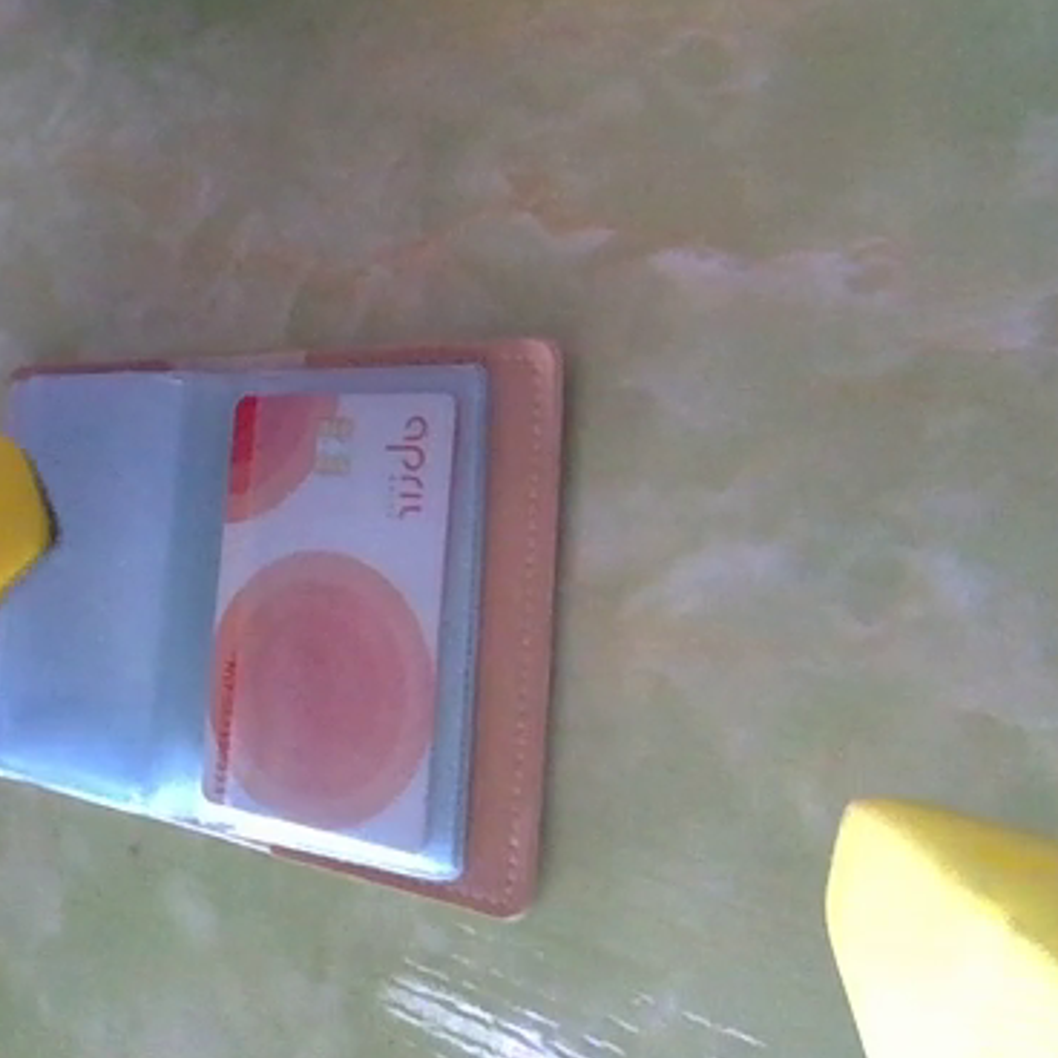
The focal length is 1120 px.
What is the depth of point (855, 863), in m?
0.089
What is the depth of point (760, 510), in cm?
18.6
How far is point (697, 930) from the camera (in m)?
0.183
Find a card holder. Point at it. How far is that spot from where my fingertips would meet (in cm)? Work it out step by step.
Where the fingertips would meet: at (388, 866), depth ≈ 9.3 cm
Card holder: at (240, 654), depth ≈ 23.2 cm
Ahead = object depth − fingertip depth = 23.2 − 9.3 = 13.9 cm
Right of the fingertips ≈ -2.8 cm
Down from the fingertips ≈ 1.0 cm
Distance = √(ahead² + right² + down²) = √(13.9² + (-2.8)² + 1.0²) = 14.2 cm
